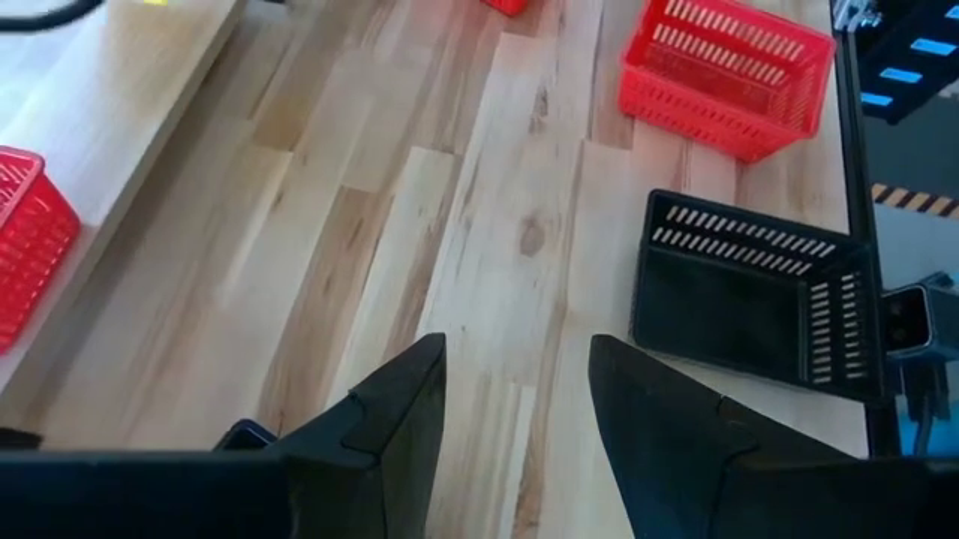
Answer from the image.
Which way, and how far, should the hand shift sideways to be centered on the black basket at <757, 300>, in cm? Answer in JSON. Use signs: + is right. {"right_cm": 19.6}
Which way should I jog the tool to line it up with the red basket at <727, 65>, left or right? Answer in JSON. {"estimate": "right"}
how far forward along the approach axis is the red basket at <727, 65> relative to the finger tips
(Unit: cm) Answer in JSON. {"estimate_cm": 38.2}
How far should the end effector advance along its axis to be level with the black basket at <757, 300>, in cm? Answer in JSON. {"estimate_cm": 24.0}
